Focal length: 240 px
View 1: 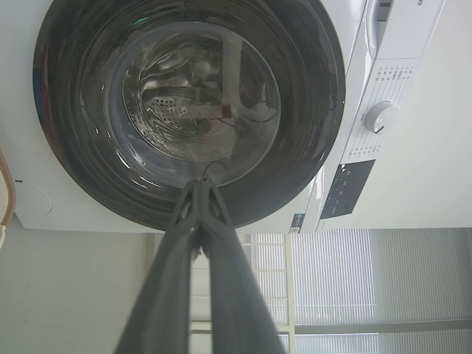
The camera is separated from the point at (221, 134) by 0.481 m.
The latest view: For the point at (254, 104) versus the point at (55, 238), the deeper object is the point at (55, 238).
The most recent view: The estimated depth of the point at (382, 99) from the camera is 0.441 m.
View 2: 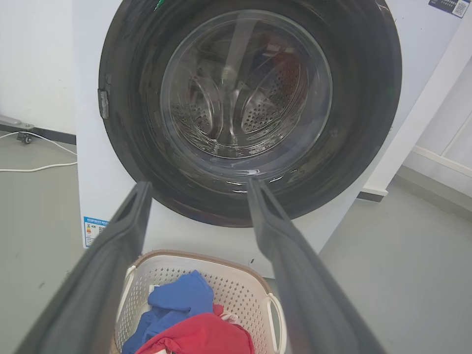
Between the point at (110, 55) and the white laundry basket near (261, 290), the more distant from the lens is the white laundry basket near (261, 290).
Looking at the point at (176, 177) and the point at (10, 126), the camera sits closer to the point at (176, 177).
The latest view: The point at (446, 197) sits 1.552 m from the camera.
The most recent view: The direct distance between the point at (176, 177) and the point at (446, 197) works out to 1.768 m.
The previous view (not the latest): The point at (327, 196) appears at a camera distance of 0.554 m.
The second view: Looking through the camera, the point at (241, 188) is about 0.499 m away.
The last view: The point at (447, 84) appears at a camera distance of 1.041 m.
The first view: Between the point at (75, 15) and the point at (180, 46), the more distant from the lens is the point at (180, 46).
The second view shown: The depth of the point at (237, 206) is 0.499 m.
